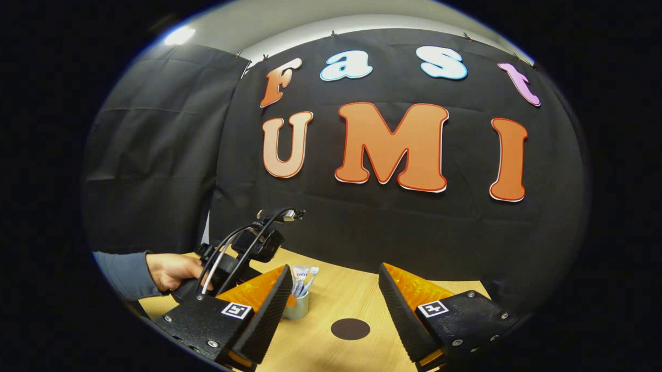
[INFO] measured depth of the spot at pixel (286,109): 67 centimeters.
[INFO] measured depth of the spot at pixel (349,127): 54 centimeters.
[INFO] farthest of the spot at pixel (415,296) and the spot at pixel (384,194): The spot at pixel (384,194).
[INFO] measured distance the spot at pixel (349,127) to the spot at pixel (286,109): 33 centimeters.
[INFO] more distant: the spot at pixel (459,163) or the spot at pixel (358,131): The spot at pixel (358,131).
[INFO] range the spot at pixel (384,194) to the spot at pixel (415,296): 45 centimeters.
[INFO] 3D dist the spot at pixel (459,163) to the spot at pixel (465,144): 7 centimeters.
